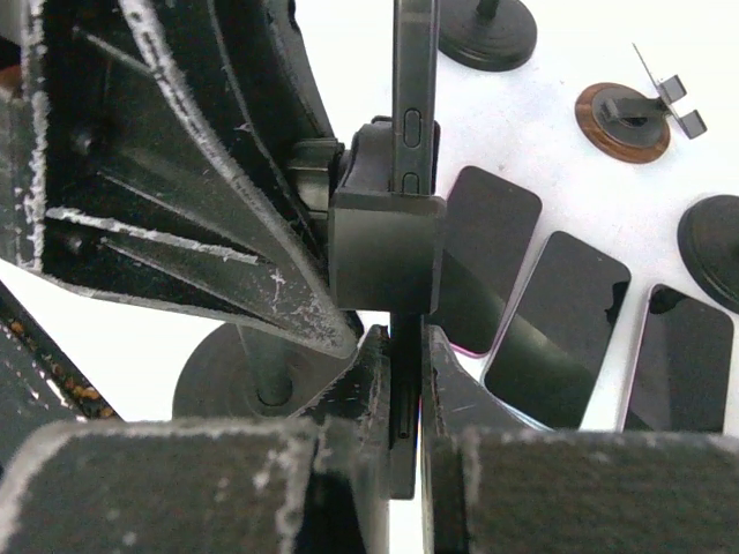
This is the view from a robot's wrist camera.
Could you tell me how far apart the point at x=464, y=97 and the point at x=248, y=22 really are?
1: 84.0 cm
2: 54.8 cm
3: 35.8 cm
4: 23.4 cm
3: 35.8 cm
The point at x=228, y=401 is how far from the camera?
1: 28.9 cm
2: 16.8 cm
3: 9.8 cm
4: 49.5 cm
1: 28.9 cm
Depth-wise, which is further back, the point at x=663, y=36 or the point at x=248, y=22?
1: the point at x=663, y=36
2: the point at x=248, y=22
1: the point at x=663, y=36
Tell me the distance from the viewpoint to the point at x=142, y=136.
1: 11.0 cm
2: 16.0 cm
1: 11.0 cm
So which is further, the point at x=464, y=97 or the point at x=244, y=247?
1: the point at x=244, y=247
2: the point at x=464, y=97
2: the point at x=464, y=97
distance the point at x=244, y=247 and the point at x=179, y=244
1: 2.6 cm
2: 1.5 cm
2: 1.5 cm
